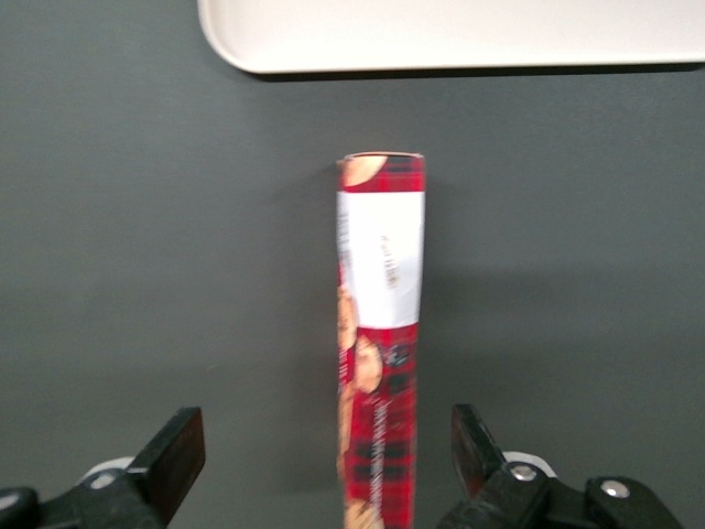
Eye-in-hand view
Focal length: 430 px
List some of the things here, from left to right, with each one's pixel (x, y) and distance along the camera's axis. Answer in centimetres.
white tray: [252, 35], 27.9 cm
red plaid cookie box: [378, 352], 22.8 cm

